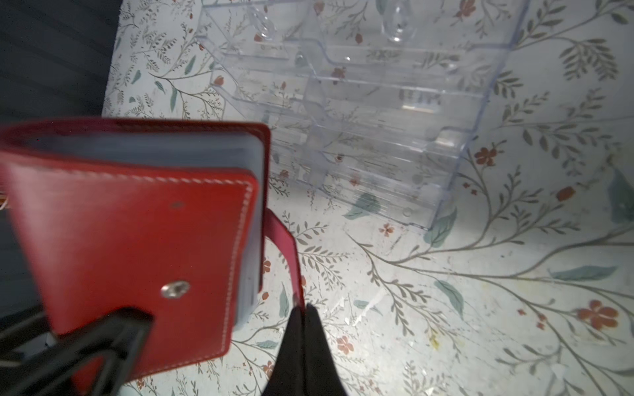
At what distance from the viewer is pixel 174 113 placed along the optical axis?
1.107ft

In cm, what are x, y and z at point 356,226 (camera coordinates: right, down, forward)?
(4.4, 2.6, 20.0)

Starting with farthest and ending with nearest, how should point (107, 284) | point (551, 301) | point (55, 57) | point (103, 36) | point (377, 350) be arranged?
point (103, 36)
point (55, 57)
point (377, 350)
point (551, 301)
point (107, 284)

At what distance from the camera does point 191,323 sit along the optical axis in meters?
0.088

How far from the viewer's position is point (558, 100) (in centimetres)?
14.8

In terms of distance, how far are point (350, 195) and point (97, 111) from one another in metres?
0.593

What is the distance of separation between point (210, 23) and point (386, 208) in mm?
336

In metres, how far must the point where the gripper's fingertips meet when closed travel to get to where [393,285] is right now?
0.113

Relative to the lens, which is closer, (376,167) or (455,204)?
(455,204)

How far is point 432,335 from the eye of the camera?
167 millimetres

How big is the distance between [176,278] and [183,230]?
0.019 m

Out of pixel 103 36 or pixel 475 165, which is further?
pixel 103 36

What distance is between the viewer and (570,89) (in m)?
0.146

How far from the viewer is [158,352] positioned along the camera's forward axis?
8.8 cm

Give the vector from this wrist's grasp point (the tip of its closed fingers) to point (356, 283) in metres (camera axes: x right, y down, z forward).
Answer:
(0.042, 0.022, 0.100)

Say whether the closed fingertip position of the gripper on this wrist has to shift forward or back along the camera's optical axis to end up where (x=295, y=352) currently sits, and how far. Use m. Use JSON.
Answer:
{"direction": "back", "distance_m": 0.024}

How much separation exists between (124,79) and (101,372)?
51.0 centimetres

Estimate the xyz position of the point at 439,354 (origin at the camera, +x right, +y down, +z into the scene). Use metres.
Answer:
(0.098, 0.110, 0.164)

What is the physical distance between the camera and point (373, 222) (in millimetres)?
194

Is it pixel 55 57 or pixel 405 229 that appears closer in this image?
pixel 405 229

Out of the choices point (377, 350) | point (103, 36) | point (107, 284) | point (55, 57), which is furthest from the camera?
point (103, 36)

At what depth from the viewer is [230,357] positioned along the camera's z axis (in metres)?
0.248

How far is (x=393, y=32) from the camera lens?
0.658 ft

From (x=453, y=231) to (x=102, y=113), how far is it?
623 mm

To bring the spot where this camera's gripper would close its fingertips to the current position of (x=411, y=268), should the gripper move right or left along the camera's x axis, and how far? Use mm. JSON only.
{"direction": "right", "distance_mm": 82}

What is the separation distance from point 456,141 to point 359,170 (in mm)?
77

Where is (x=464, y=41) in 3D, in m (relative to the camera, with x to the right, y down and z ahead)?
(0.124, -0.113, 0.175)
